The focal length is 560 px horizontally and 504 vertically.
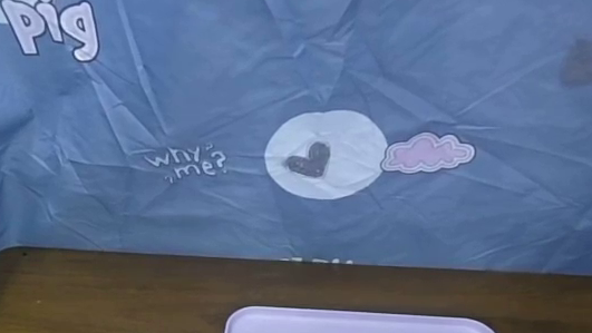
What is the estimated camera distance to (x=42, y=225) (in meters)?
0.692

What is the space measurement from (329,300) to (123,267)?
274mm

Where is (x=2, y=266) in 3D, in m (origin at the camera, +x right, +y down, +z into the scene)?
(-0.388, 0.143, 0.697)

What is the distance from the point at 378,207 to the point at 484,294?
204 millimetres

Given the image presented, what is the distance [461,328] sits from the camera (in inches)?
24.95

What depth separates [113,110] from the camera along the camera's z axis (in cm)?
56.9

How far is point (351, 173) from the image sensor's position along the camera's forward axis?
24.52 inches

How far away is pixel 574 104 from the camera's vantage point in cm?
56.0

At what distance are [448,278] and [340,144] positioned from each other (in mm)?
287

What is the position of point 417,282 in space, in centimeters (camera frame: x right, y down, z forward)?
(15.8, 16.8, 73.4)

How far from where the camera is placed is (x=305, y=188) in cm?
63.5

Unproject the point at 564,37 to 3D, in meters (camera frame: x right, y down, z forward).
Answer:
(0.222, -0.115, 0.524)

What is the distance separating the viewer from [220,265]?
0.741 m

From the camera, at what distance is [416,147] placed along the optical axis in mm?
603

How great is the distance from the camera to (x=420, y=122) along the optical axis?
0.580 meters
